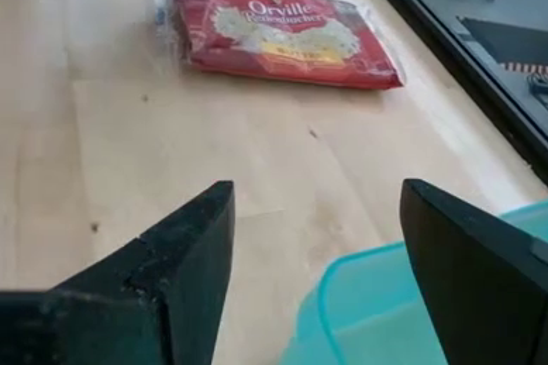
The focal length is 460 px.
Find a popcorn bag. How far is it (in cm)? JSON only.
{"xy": [262, 33], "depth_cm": 29.9}
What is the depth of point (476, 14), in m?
2.82
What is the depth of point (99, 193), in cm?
20.1
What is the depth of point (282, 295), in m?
0.20
